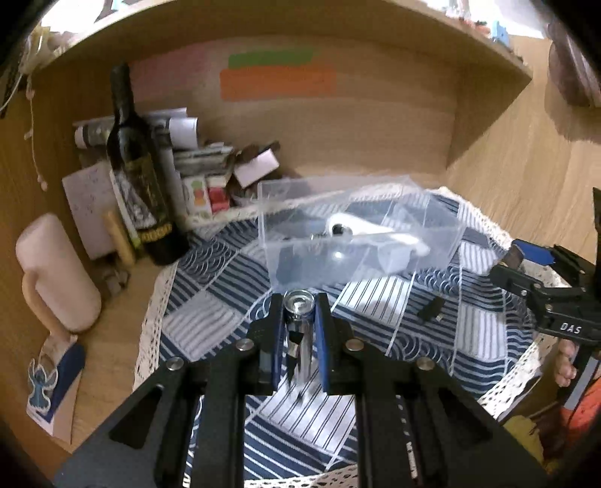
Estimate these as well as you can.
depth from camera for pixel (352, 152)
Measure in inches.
About 17 inches.
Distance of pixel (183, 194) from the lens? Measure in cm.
Its depth is about 31 centimetres.
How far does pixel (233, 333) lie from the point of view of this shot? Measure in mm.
Approximately 212 millimetres.
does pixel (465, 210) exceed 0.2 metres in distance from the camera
yes
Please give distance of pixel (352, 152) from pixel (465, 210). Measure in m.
0.28 metres
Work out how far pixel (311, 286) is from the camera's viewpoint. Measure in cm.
It's 26 centimetres away.
